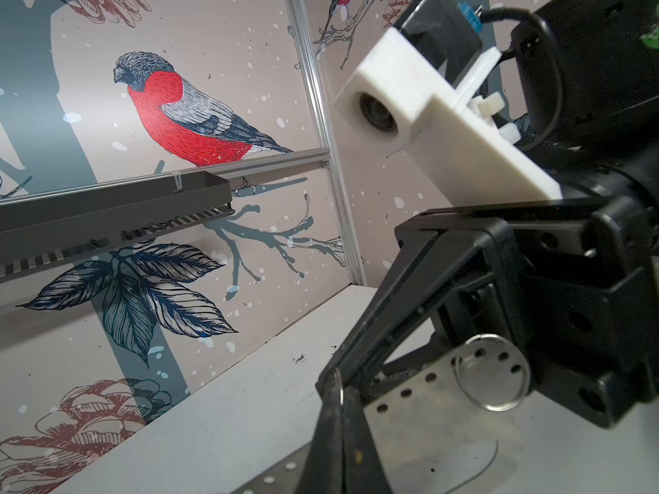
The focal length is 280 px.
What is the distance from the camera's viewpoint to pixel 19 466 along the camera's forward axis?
0.472 m

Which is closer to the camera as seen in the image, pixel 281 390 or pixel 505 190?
pixel 505 190

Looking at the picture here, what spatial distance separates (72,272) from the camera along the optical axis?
1.709 ft

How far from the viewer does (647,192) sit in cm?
11.6

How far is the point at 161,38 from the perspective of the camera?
0.606 m

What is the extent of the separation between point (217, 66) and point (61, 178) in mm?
401

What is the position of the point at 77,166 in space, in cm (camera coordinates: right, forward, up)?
(-46.0, 52.2, 13.8)

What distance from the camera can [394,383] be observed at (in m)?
0.108

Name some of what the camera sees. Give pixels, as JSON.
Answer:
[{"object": "small ring", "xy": [342, 399]}, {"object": "large ring", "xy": [490, 371]}]

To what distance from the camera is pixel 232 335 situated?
0.708 metres

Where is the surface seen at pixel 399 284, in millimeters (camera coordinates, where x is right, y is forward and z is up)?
(30, 117, -15)

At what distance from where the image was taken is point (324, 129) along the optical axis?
2.825 feet

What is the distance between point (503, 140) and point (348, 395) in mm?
97

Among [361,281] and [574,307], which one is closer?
[574,307]

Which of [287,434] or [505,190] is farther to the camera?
[287,434]

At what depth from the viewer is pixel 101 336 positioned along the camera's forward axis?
1.789ft

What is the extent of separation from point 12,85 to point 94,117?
0.104 meters

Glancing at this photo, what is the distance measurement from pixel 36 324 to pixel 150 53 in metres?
0.529
